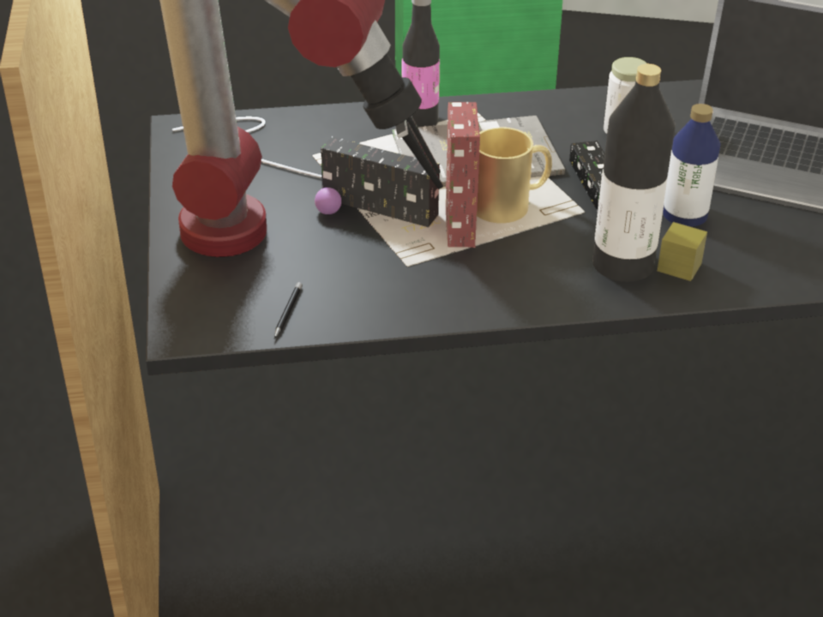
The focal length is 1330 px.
[request] How much is the distance from the box at [380, 181] to the pen at [288, 308]?
(a) 3.9 feet
(b) 0.9 feet
(c) 1.9 feet
(d) 8.2 feet
[reply] b
[request] What's the z-distance of pixel [629, 414] from the camera?
(a) 2.4 feet
(b) 9.7 feet
(c) 4.8 feet
[reply] b
[request] If you stretched a string from the bottle at [423, 62] straight to pixel [325, 34], how long would it be?
(a) 1.6 feet
(b) 5.7 feet
(c) 10.8 feet
(d) 3.0 feet
[reply] a
[request] Give me the depth of the box at [380, 181].
(a) 6.4 feet
(b) 3.4 feet
[reply] a
[request] In the actual world, pixel [217, 210] is how far from pixel [132, 415]?
(a) 9.1 feet
(b) 19.2 feet
(c) 4.3 feet
(d) 2.1 feet
[reply] d
[request] depth of pixel [217, 210]
(a) 6.1 feet
(b) 2.9 feet
[reply] a
[request] From where the camera sits, does the pen at [288, 308] lie nearer than pixel [674, 14]?
(a) Yes
(b) No
[reply] a
[request] Depth-wise, the bottle at [423, 62] or pixel [474, 144]: which comes first?
(a) pixel [474, 144]
(b) the bottle at [423, 62]
[reply] a
